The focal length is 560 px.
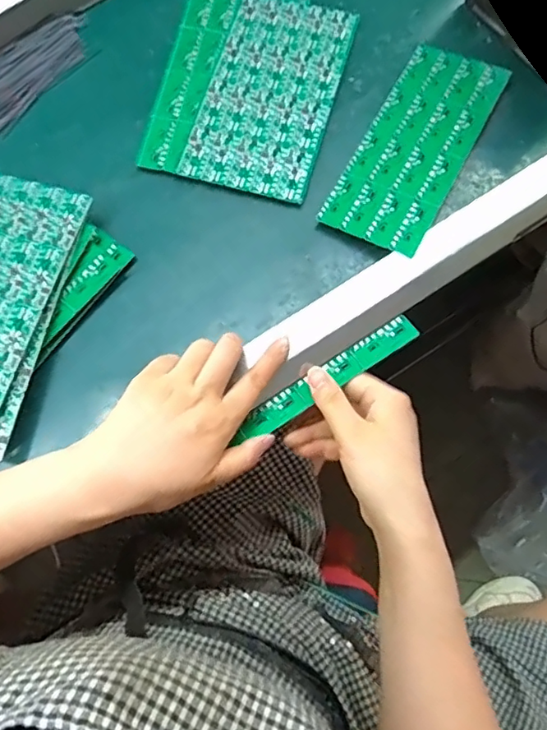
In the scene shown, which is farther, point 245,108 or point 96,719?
point 245,108

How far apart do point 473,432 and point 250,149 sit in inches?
31.35

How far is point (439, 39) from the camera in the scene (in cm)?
47.7

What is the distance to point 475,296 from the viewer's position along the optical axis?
96.4 cm

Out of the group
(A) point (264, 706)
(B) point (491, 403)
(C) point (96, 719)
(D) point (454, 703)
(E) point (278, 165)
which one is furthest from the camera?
(B) point (491, 403)

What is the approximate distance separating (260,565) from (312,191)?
321mm

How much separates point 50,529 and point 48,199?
0.810 feet

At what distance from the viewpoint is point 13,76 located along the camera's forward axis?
19.04 inches

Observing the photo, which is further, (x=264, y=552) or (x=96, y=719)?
(x=264, y=552)

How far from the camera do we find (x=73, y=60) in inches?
19.31

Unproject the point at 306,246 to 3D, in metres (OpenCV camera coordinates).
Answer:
(0.026, -0.091, 0.433)

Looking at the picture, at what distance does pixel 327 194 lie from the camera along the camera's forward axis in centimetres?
43.9

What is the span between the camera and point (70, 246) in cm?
41.6

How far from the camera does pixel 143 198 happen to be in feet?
1.478

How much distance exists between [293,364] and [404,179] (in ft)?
0.562

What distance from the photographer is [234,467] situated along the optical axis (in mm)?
365

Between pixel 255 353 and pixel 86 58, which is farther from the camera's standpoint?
pixel 86 58

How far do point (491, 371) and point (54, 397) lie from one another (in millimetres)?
877

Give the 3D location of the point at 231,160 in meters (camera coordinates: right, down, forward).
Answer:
(-0.034, -0.162, 0.449)

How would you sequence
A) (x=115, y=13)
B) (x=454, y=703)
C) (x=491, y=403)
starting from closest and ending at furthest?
(x=454, y=703)
(x=115, y=13)
(x=491, y=403)

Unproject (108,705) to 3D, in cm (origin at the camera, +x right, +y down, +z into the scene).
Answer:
(-6.7, 13.9, 23.0)

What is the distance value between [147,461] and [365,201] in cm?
25.2

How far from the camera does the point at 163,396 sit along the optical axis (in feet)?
1.167
